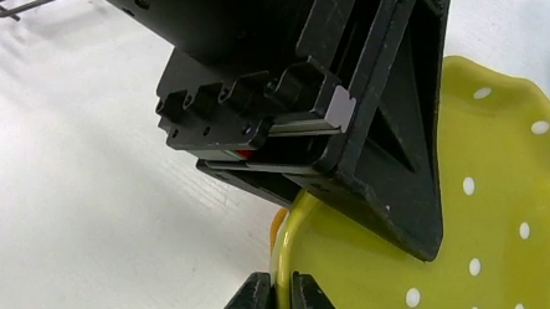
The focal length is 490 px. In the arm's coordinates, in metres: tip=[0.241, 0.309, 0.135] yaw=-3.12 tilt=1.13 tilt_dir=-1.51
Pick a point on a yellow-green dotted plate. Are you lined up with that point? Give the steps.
Yellow-green dotted plate: pixel (520, 279)
Where the gripper would land if lowered straight down: (280, 283)
Offset right in the image ~ 0.095 m
Offset up in the image ~ 0.008 m
Image right, in the arm's axes = (cos(yaw), sin(yaw)) = (cos(-3.12), sin(-3.12)) = (-1.000, -0.022)
Image up, in the arm's axes = (-sin(yaw), cos(yaw)) = (0.022, -1.000)
Move = offset right * image right + offset up * image up = 0.095 * (-1.000, -0.022) + 0.008 * (0.022, -1.000) = (-0.095, -0.010) m
New position = tip + move = (0.241, 0.309) + (-0.095, -0.010) = (0.146, 0.299) m
Length of the move = sqrt((-0.095)**2 + (-0.010)**2) = 0.096 m
Lined up (within 0.02 m)? 0.096 >= 0.02, so no
